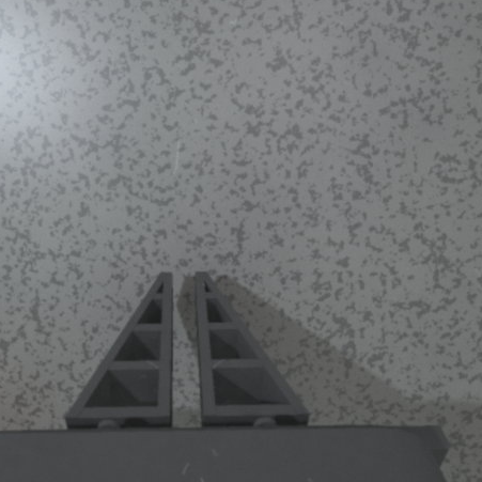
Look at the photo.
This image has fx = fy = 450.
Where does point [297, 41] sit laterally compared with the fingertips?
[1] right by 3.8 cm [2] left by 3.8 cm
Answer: 1
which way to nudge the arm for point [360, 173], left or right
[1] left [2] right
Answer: 2
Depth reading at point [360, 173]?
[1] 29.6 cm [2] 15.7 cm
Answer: 2
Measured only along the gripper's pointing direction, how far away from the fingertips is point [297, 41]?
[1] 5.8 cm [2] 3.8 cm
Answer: 2
